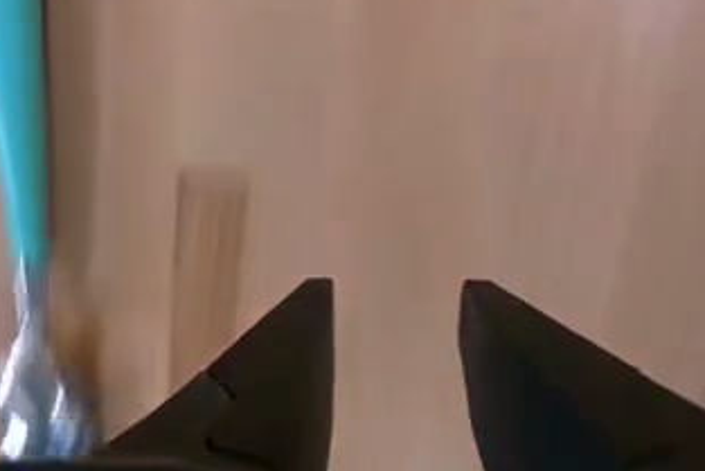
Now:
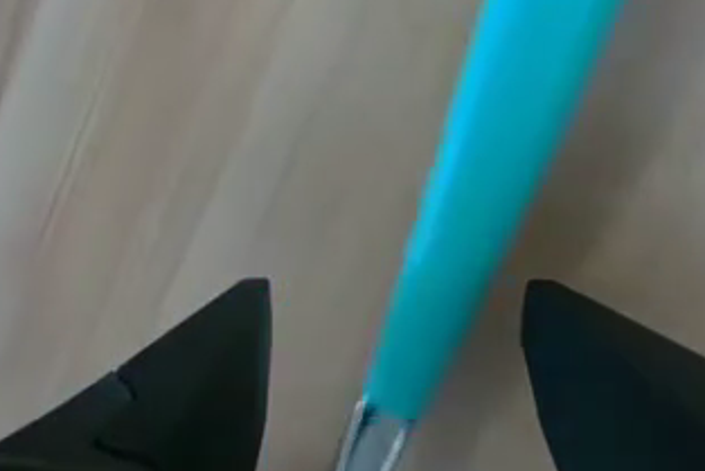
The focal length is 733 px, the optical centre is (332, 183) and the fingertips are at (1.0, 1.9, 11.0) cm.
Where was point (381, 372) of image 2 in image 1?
[19, 239]
